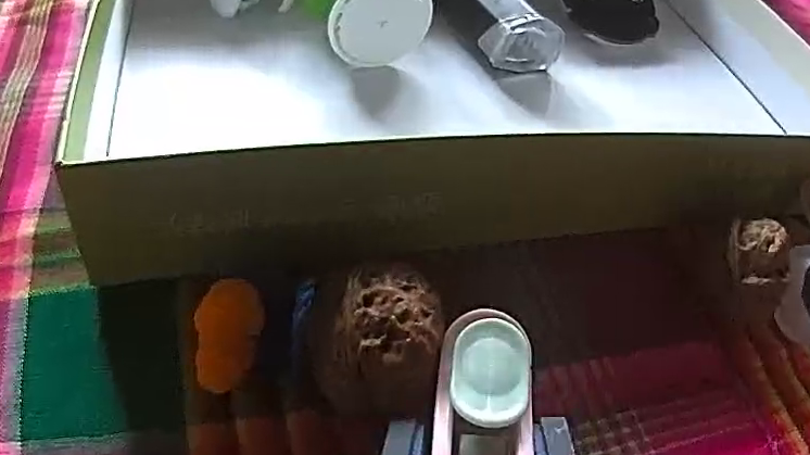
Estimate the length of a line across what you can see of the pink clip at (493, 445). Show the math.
Real size ~ 1.7 cm
Edge pixels: (431, 441), (533, 448)
Apparent size = sqrt((533 - 431)**2 + (448 - 441)**2) = 102 px
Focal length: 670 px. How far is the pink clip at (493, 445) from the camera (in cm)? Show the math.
Distance from the camera = focal length * real size / apparent size = 670 * 1.7 / 102 = 11.2 cm
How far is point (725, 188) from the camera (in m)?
0.18
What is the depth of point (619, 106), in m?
0.22
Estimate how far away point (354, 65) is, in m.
0.20
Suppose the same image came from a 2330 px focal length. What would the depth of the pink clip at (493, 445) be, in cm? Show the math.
Distance from the camera = focal length * real size / apparent size = 2330 * 1.7 / 102 = 38.8 cm
